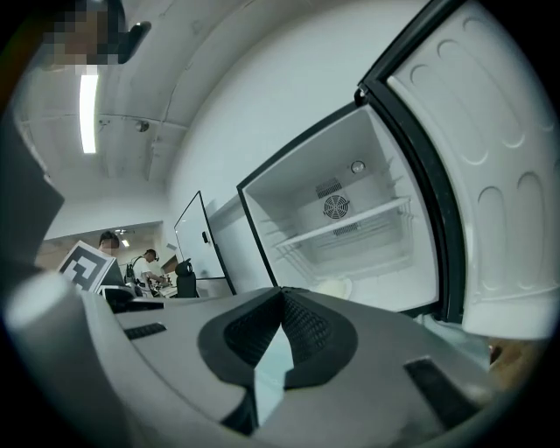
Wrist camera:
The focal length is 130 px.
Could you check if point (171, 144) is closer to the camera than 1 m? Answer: No.
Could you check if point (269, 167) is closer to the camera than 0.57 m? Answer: Yes.
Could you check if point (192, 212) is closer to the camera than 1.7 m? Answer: Yes.
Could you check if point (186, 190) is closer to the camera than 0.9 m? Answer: No.
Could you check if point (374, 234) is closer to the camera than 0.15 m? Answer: No.
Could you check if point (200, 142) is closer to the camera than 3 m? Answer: Yes.
